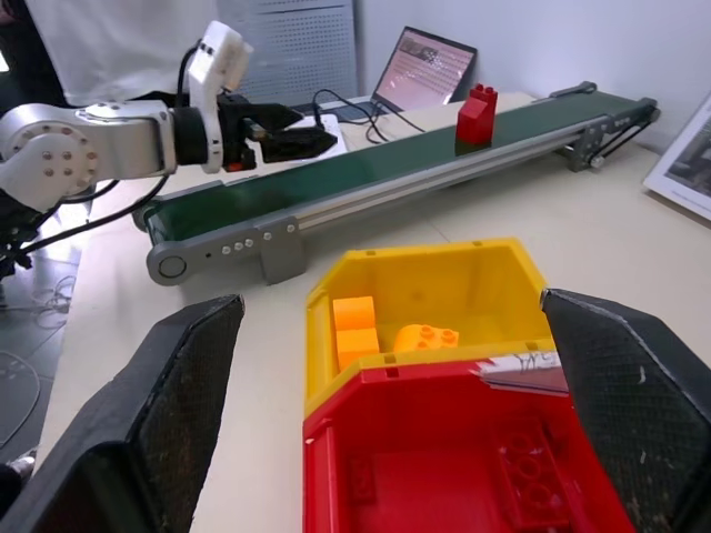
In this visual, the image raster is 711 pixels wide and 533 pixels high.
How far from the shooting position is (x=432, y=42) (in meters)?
1.226

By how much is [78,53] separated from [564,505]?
1022 millimetres

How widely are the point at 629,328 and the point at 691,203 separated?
577mm

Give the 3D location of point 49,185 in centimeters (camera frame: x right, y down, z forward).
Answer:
(-22.1, -6.0, 31.9)

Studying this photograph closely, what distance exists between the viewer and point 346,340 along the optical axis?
0.326 meters

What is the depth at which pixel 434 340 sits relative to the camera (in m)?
0.313

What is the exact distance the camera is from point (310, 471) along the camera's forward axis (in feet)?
0.789

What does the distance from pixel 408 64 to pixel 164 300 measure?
1.217 metres

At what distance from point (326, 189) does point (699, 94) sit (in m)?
0.549

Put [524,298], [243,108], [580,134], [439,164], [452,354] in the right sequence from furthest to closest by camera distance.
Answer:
[580,134] → [439,164] → [243,108] → [524,298] → [452,354]

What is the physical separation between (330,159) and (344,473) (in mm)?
351

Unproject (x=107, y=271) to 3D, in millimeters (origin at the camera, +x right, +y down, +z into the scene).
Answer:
(-261, 5, 468)

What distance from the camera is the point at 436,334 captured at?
12.51 inches

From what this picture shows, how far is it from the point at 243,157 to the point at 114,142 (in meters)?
0.107

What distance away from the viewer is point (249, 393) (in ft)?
1.102

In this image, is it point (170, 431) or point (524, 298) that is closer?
point (170, 431)

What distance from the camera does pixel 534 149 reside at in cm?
55.3

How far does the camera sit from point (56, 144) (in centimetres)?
31.0

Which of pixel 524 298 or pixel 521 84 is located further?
pixel 521 84

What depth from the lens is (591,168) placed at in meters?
0.621

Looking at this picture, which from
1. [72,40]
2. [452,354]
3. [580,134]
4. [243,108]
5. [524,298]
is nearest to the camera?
[452,354]

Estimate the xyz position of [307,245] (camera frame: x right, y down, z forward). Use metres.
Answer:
(-0.046, -0.023, 0.484)
